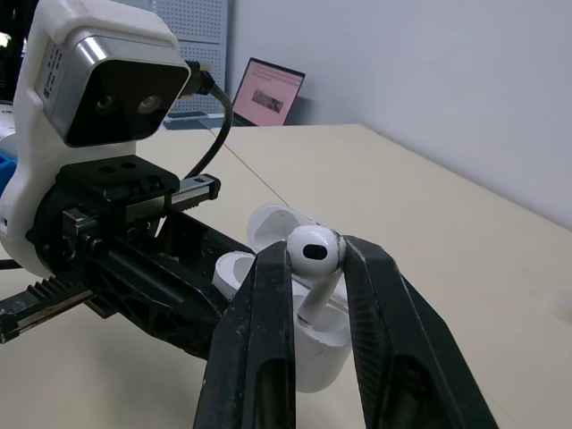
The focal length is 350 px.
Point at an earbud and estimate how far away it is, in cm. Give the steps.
Pixel: (316, 249)
Edge pixels: (316, 225), (316, 278)
Span in the image = 278 - 225 = 53 px
Actual span: about 1.4 cm
Depth = focal length * actual span / span in the image = 350 * 1.4 / 53 = 9.2 cm
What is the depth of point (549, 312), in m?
0.340
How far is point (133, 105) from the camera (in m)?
0.122
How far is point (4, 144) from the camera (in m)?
0.148
